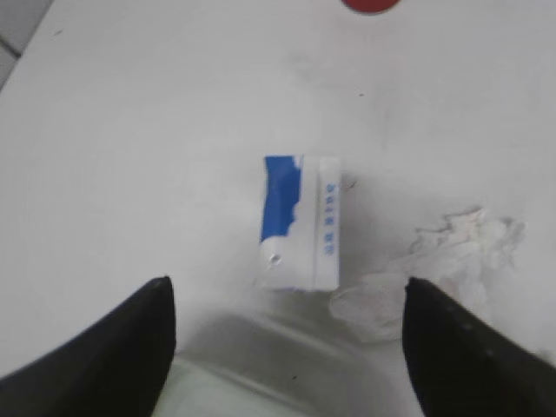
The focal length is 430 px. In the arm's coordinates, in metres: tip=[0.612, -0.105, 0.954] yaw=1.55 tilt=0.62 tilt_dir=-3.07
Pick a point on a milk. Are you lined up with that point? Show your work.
Milk: at (300, 226)
Going straight down, the gripper lands at: (301, 310)
Error right in the picture: about 0.001 m
Error up in the picture: about 0.036 m
Picture right, in the arm's axes = (cos(yaw), sin(yaw)) = (cos(1.55), sin(1.55)) = (0.021, 1.000)
Picture up, in the arm's axes = (-sin(yaw), cos(yaw)) = (-1.000, 0.021)
Move = error right * picture right + error up * picture up = 0.001 * (0.021, 1.000) + 0.036 * (-1.000, 0.021) = (-0.036, 0.002) m
New position = tip + move = (0.612, -0.105) + (-0.036, 0.002) = (0.576, -0.103) m
Distance to move = sqrt((-0.036)^2 + 0.002^2) = 0.036 m
Lined up (within 0.02 m)? 0.036 >= 0.02, so no
